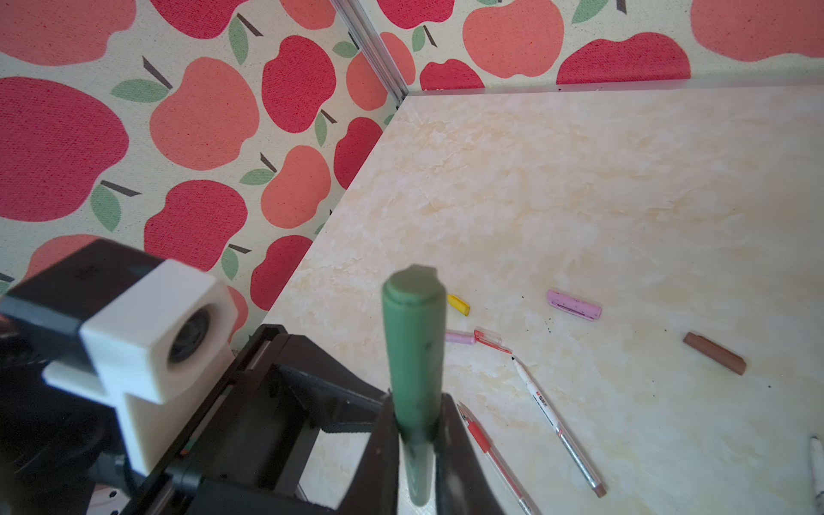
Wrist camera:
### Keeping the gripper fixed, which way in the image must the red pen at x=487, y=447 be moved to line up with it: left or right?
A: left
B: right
A

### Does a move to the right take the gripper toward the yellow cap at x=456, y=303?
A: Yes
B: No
A

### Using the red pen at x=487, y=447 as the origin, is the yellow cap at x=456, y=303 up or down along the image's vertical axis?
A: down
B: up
B

